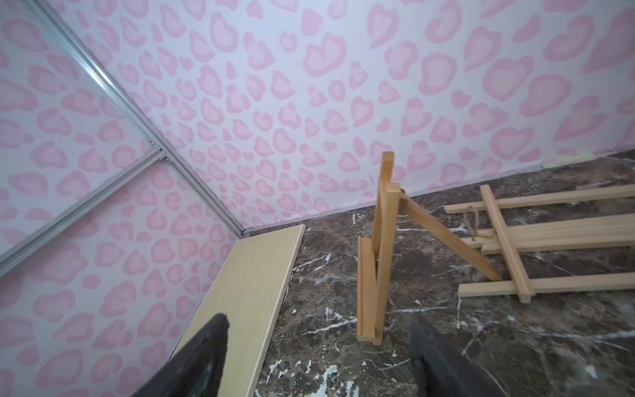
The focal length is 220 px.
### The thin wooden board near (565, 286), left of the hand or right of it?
right

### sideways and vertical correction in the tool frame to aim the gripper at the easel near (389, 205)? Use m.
right by 0.081, down by 0.030

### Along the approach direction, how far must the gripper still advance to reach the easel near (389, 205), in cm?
15.9

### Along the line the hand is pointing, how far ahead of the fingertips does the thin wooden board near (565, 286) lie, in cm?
16.0

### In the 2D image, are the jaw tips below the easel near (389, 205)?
yes

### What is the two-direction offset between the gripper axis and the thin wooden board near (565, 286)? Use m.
right by 0.338, down by 0.144

